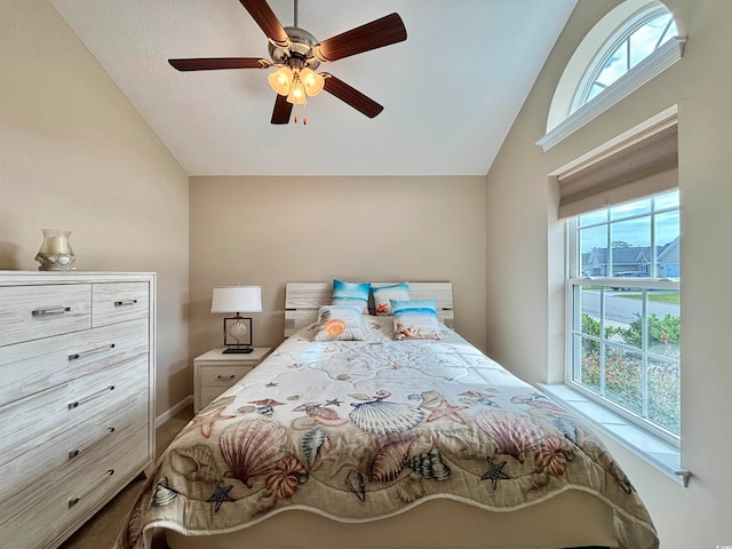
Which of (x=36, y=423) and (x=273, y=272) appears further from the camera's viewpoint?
(x=273, y=272)

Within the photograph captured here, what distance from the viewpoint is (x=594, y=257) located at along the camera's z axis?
1950 mm

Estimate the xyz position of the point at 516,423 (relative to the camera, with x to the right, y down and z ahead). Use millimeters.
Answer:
(529, 525, 1097)

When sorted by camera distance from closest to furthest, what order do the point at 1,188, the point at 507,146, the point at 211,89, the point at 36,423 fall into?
the point at 36,423 → the point at 1,188 → the point at 211,89 → the point at 507,146

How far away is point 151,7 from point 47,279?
65.4 inches

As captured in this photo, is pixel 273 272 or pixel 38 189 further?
pixel 273 272

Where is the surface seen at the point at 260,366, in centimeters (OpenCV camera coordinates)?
(-59, 52, 175)

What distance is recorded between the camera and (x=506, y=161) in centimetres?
275

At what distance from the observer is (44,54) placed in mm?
1737

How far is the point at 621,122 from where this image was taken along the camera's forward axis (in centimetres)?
154

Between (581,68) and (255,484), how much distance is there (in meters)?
2.78

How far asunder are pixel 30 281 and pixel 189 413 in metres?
2.07

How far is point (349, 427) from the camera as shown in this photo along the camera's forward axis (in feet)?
3.54

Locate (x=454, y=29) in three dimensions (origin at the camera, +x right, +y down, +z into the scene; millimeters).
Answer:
(552, -1527, 1939)

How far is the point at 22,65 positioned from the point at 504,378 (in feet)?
9.69

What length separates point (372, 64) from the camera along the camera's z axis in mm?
2117

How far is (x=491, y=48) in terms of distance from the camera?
2047 millimetres

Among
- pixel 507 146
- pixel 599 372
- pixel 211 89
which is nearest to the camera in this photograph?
pixel 599 372

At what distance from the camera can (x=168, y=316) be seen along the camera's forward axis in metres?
2.82

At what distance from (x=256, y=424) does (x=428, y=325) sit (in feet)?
5.43

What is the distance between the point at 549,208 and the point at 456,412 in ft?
5.48

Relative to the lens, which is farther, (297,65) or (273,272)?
(273,272)

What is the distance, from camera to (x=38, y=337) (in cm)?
129
